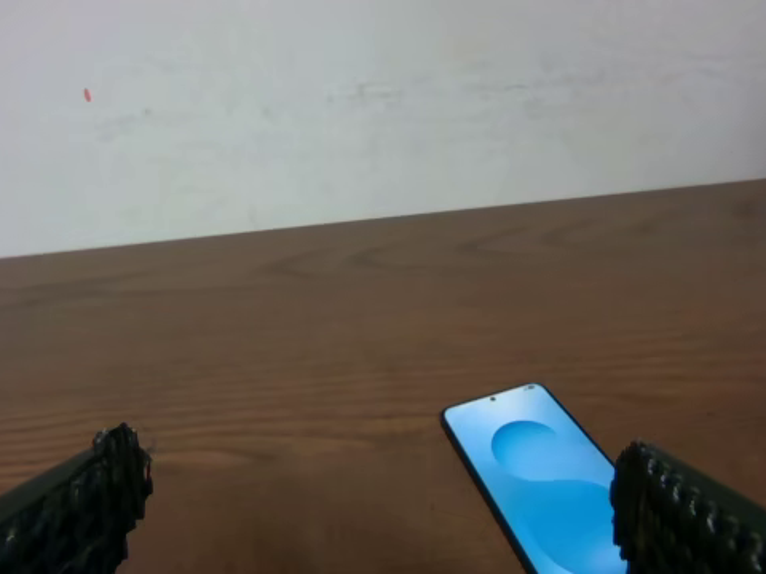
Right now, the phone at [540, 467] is 226 millimetres from the gripper tips.
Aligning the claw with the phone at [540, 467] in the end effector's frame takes 91 millimetres to the right and 147 millimetres down.
